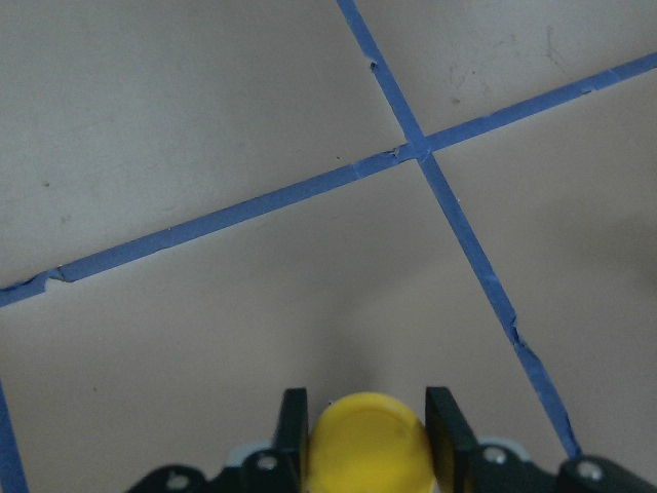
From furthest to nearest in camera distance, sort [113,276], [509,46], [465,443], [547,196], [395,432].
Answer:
[509,46]
[547,196]
[113,276]
[395,432]
[465,443]

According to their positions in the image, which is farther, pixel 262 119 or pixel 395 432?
pixel 262 119

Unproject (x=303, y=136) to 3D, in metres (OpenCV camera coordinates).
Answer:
(-0.015, -0.061, 0.265)

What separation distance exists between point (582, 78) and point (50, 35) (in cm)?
31.4

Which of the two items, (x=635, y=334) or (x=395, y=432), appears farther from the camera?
(x=635, y=334)

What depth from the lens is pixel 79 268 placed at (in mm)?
236

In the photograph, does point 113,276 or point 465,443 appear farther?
point 113,276

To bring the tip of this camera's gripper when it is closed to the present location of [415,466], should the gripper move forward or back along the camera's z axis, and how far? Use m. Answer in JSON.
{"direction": "back", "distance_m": 0.019}

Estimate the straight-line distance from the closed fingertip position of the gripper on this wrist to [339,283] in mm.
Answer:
92

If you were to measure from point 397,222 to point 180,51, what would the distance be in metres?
0.159

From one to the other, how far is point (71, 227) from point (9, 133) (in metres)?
0.066

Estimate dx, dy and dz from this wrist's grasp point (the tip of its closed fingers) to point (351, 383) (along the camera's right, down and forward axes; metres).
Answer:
(-0.002, 0.008, 0.069)

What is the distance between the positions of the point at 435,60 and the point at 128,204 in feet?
0.635

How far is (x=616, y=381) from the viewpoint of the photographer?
23.8 cm

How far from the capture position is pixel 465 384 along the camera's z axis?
0.765 ft

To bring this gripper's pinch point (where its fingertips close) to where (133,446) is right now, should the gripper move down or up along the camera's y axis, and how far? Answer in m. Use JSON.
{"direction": "down", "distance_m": 0.033}

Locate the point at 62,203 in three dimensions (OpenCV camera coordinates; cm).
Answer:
(-13.8, -2.2, 24.5)

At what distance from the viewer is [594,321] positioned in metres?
0.246

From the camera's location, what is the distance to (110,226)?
0.243 m

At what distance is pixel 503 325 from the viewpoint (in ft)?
0.796

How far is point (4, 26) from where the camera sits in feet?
0.893

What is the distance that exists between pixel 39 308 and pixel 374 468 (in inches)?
7.11

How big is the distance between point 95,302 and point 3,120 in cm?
11.6

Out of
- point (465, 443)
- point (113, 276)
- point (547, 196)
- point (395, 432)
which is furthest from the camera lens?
point (547, 196)

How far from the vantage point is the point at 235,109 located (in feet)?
0.876

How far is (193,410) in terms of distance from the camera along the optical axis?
8.73 inches

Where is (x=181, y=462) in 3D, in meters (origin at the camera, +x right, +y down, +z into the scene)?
(-0.067, 0.097, 0.215)
